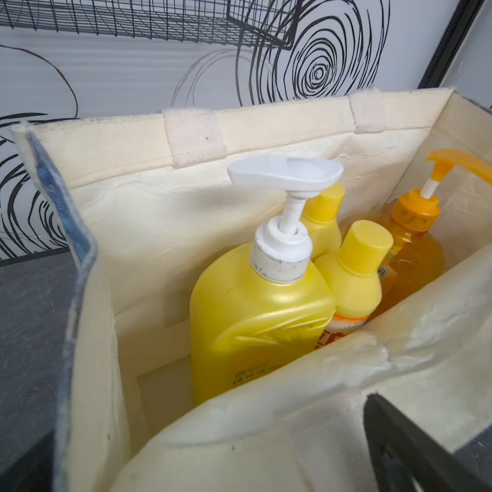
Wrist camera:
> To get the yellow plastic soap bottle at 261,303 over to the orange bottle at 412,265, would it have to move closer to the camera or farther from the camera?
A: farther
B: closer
A
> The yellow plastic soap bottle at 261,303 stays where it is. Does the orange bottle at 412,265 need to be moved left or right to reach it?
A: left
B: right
A
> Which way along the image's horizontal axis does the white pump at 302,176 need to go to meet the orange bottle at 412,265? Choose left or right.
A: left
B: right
B
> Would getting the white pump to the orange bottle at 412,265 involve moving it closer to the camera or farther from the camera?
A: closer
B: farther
B
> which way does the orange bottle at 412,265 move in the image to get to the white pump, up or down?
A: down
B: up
B
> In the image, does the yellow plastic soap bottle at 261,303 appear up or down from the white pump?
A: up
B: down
B
